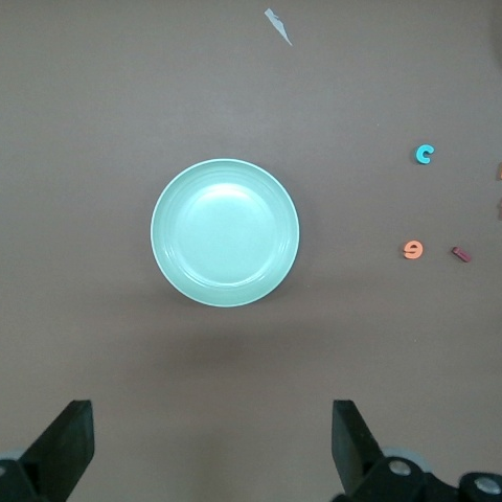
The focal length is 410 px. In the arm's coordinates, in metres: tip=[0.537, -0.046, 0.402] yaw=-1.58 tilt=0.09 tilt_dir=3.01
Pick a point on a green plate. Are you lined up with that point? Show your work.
Green plate: pixel (226, 224)
Where the gripper would land: (235, 249)
Offset right in the picture ≈ -0.011 m
Offset up in the picture ≈ 0.035 m
Picture right, in the arm's axes = (cos(yaw), sin(yaw)) = (cos(-1.58), sin(-1.58)) = (-0.009, -1.000)
Picture up, in the arm's axes = (-sin(yaw), cos(yaw)) = (1.000, -0.009)
Move = offset right × picture right + offset up × picture up = -0.011 × (-0.009, -1.000) + 0.035 × (1.000, -0.009) = (0.035, 0.011) m
New position = tip + move = (0.537, -0.046) + (0.035, 0.011) = (0.572, -0.035) m
Distance to move = √(0.035² + 0.011²) = 0.037 m
Lined up (within 0.02 m)? 0.037 ≥ 0.02, so no
